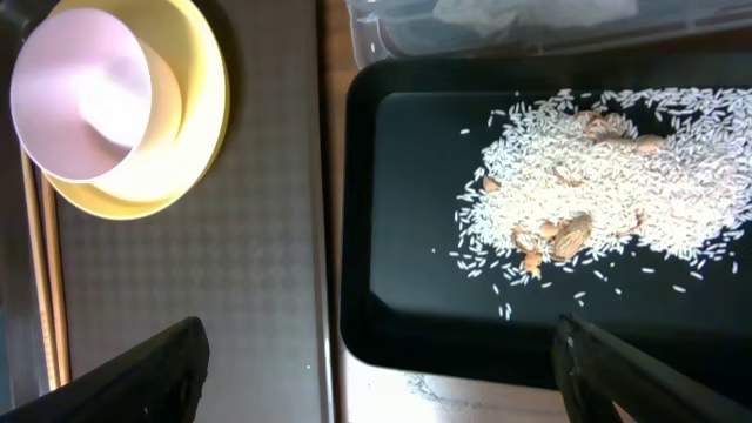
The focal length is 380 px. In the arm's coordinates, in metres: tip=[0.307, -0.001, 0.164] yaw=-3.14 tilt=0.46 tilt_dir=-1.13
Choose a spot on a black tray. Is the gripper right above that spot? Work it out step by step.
Black tray: pixel (424, 324)
Going straight down, the gripper lands at: (425, 257)
Gap right in the image: about 0.000 m
Gap up in the image: about -0.047 m
Image right, in the arm's axes = (cos(yaw), sin(yaw)) = (cos(-3.14), sin(-3.14)) = (-1.000, -0.002)
Image up, in the arm's axes = (-sin(yaw), cos(yaw)) = (0.002, -1.000)
Move = gap right * image right + gap up * image up = 0.000 * (-1.000, -0.002) + (-0.047) * (0.002, -1.000) = (0.000, 0.047) m
Goal = tip + move = (0.307, -0.001) + (0.000, 0.047) = (0.307, 0.046) m
Length of the move = sqrt(0.000^2 + 0.047^2) = 0.047 m
Lined up (within 0.02 m)? 0.047 >= 0.02, so no
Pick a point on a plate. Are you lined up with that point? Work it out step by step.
Plate: pixel (168, 22)
Going straight down, the gripper lands at: (425, 257)
Gap right in the image: about -0.196 m
Gap up in the image: about 0.175 m
Image right, in the arm's axes = (cos(yaw), sin(yaw)) = (cos(-3.14), sin(-3.14)) = (-1.000, -0.002)
Image up, in the arm's axes = (-sin(yaw), cos(yaw)) = (0.002, -1.000)
Move = gap right * image right + gap up * image up = -0.196 * (-1.000, -0.002) + 0.175 * (0.002, -1.000) = (0.196, -0.175) m
Goal = tip + move = (0.307, -0.001) + (0.196, -0.175) = (0.503, -0.176) m
Length of the move = sqrt(0.196^2 + (-0.175)^2) = 0.263 m
Lined up (within 0.02 m)? 0.263 >= 0.02, so no
